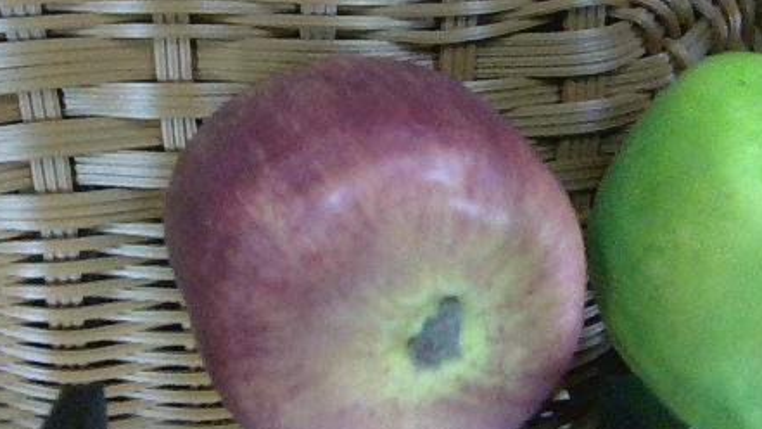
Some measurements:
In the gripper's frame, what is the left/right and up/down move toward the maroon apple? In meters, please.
Move 0.003 metres to the right and 0.039 metres up.
